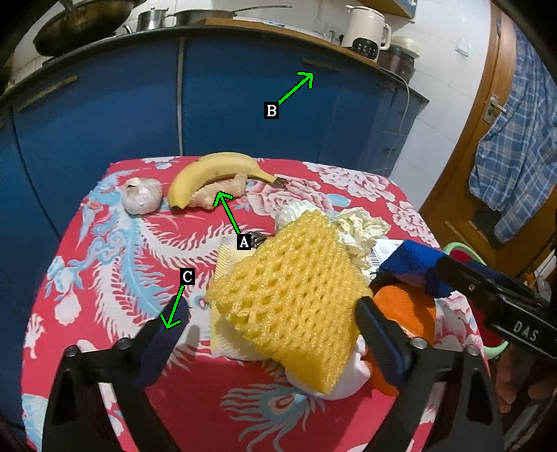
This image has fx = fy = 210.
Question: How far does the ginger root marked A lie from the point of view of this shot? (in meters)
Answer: Depth: 0.249 m.

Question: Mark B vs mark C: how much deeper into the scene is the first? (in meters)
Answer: Around 0.369 m deeper.

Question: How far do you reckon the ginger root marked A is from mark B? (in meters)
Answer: I'd say 0.468 m.

